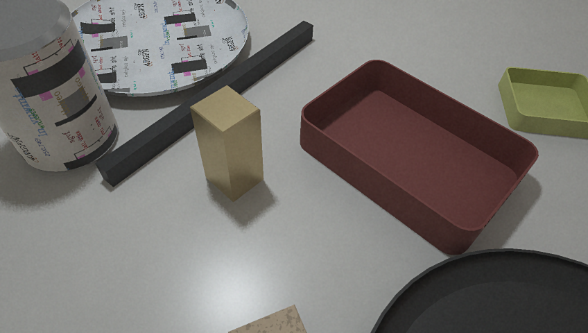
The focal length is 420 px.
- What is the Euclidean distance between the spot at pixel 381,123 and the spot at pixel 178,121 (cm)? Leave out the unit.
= 17.0
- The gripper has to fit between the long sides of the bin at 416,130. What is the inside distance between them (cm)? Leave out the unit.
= 10.1
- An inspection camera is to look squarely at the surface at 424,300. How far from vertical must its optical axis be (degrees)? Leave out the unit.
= 21
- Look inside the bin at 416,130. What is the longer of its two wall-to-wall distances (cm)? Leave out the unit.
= 15.1
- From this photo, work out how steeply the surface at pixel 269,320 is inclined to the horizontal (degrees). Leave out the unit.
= 1
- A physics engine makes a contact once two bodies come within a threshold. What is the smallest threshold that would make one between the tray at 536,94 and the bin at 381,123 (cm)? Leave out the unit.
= 4.3
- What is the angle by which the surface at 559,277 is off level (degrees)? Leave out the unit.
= 26
